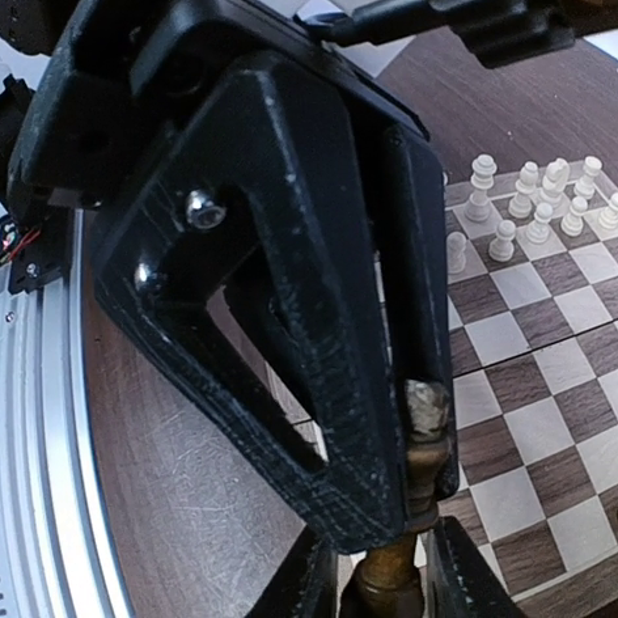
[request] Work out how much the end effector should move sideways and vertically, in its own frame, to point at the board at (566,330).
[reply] Right: 11.0 cm, down: 2.8 cm
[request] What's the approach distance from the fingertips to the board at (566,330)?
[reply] About 15.6 cm
